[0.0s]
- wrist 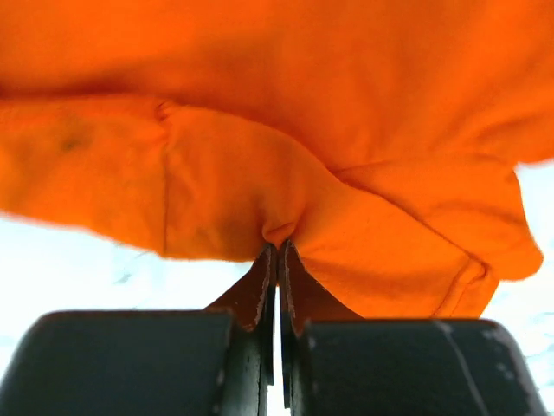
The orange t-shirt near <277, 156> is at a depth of 13 cm.
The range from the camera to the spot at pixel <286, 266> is 11 cm.
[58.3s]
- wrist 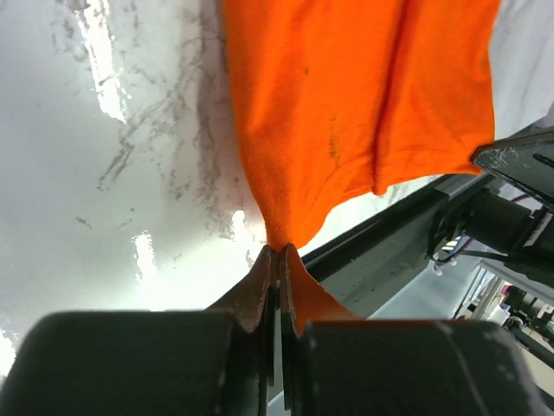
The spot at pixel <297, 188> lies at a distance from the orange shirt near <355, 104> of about 6 cm.
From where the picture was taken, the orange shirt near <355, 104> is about 18 cm away.
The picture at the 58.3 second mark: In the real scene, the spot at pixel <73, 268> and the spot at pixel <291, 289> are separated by 8 cm, point to point.
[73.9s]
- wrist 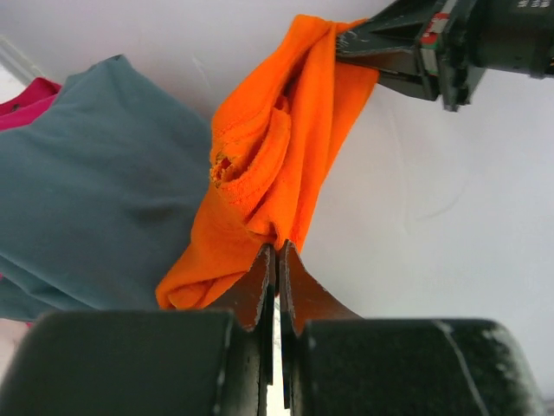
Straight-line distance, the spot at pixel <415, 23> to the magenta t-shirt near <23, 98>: 39 cm.
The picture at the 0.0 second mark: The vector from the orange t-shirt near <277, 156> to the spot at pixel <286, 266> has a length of 4 cm.
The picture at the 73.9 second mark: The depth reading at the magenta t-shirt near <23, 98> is 36 cm.
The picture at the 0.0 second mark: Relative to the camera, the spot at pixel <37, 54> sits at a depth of 11 cm.
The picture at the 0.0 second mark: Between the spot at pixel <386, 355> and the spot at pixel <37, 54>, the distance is 14 cm.
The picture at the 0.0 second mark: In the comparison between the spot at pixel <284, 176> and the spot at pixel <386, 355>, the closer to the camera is the spot at pixel <386, 355>.
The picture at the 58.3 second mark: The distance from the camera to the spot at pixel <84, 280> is 13 cm.
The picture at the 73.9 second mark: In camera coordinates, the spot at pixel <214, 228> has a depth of 18 cm.
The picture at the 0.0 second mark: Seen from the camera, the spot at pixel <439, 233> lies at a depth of 15 cm.
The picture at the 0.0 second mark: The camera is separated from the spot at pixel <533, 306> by 18 cm.
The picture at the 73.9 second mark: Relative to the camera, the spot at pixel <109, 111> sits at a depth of 31 cm.
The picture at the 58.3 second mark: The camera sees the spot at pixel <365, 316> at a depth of 37 cm.
